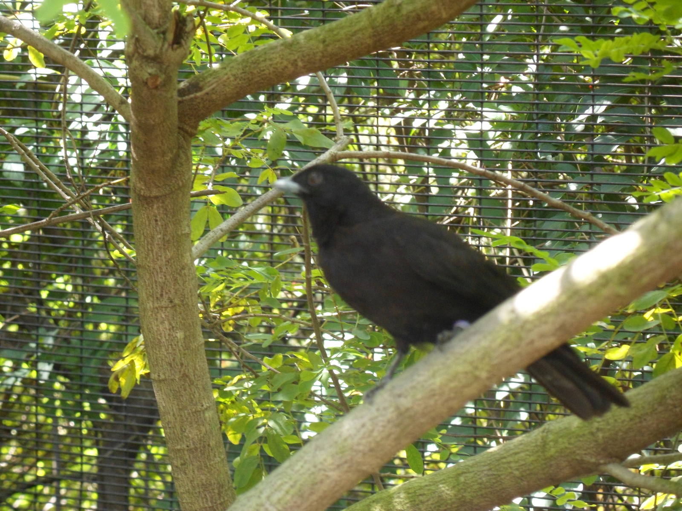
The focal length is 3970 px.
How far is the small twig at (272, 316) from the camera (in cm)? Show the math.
Opposite edges: (231, 316), (340, 339)
Physical size: about 13.8 cm
Size in the image = sqrt((340 - 231)^2 + (339 - 316)^2) = 111 px
Distance from the camera = focal length * physical size / size in the image = 3970 * 13.8 / 111 = 493.6 cm
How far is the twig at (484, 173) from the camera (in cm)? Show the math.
Opposite edges: (338, 152), (613, 227)
Physical size: about 34.9 cm
Size in the image = sqrt((613 - 338)^2 + (227 - 152)^2) = 285 px
Distance from the camera = focal length * physical size / size in the image = 3970 * 34.9 / 285 = 486.2 cm
